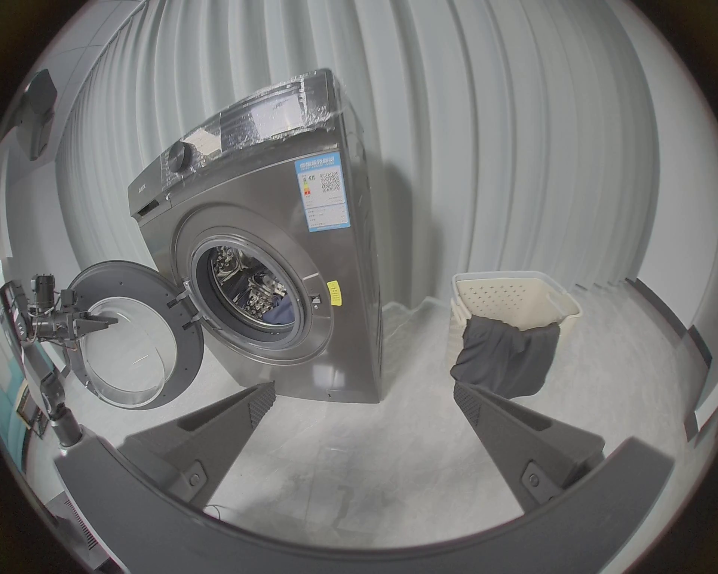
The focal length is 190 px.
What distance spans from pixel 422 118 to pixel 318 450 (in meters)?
1.225

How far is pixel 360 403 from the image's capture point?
0.621m

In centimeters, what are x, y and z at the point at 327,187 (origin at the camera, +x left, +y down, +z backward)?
(4.6, -14.2, -25.9)

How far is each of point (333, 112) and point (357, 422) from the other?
77.3 centimetres

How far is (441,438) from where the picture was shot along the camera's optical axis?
473mm

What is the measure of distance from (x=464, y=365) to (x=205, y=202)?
0.679 m

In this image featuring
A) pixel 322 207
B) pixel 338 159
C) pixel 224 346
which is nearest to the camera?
pixel 338 159

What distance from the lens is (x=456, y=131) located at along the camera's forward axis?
0.570 metres

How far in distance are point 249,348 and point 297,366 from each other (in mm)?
159

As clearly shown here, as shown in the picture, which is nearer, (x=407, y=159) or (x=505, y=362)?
(x=505, y=362)

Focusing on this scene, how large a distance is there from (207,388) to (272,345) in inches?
23.78

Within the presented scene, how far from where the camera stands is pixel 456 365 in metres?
0.466

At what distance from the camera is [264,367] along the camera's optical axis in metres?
0.557

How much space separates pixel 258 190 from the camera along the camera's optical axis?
0.267m

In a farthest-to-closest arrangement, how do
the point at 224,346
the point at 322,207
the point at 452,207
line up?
the point at 452,207
the point at 224,346
the point at 322,207

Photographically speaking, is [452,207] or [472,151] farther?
[452,207]

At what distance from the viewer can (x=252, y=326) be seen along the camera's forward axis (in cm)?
54.6

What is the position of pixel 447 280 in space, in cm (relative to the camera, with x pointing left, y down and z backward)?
(-45.0, -2.8, -93.2)

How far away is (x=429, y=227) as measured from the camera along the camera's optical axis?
829 millimetres

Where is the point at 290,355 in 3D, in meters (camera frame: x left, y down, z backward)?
(0.188, 0.191, -0.502)

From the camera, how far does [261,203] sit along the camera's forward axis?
280mm

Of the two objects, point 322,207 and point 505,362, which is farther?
point 505,362

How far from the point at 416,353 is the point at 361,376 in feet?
1.187
